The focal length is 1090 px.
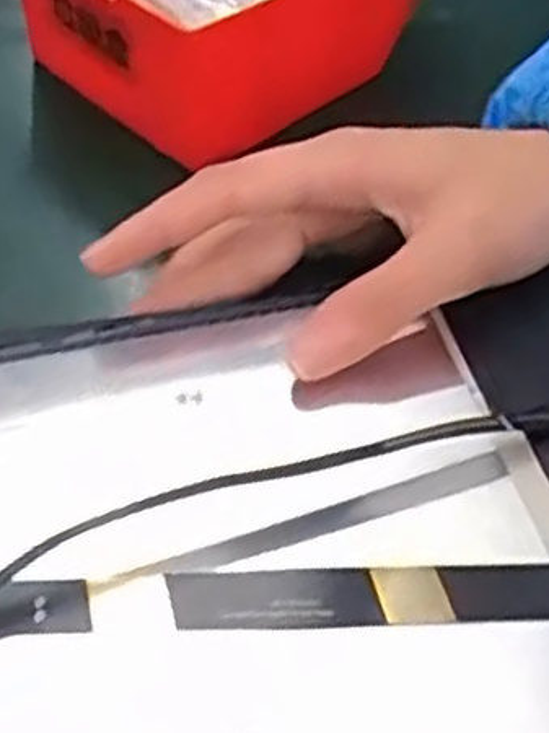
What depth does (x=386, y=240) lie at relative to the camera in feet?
1.11

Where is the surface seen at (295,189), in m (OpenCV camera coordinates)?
(0.006, -0.050, 0.303)

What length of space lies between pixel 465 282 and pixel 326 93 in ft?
0.48

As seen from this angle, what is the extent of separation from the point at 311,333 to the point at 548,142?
93 mm

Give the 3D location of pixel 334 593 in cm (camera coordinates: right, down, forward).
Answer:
(1.3, 5.1, 25.9)

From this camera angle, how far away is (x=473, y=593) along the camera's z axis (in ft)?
0.86

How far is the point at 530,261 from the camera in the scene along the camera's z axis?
30.3cm

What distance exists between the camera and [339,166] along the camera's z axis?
1.005 ft

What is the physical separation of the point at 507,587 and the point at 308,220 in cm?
11.9

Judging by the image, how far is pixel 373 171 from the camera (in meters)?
0.31

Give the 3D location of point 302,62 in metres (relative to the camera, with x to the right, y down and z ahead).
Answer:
(0.010, -0.112, 0.393)

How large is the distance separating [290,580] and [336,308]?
0.07 m

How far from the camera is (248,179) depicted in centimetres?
30.2

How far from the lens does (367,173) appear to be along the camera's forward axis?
0.31 meters

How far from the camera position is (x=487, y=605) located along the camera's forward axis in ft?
0.85

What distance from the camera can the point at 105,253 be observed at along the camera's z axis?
0.29 metres
